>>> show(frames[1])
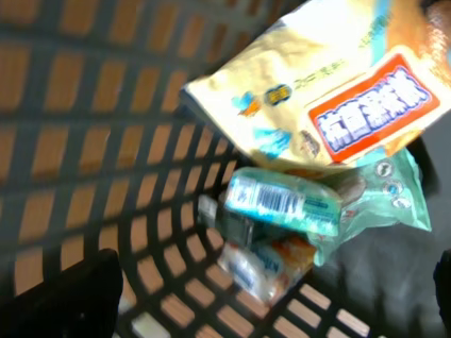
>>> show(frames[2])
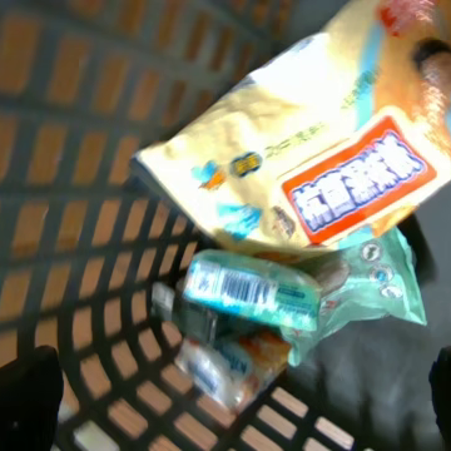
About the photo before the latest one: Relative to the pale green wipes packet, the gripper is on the left.
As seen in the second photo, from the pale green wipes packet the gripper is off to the left.
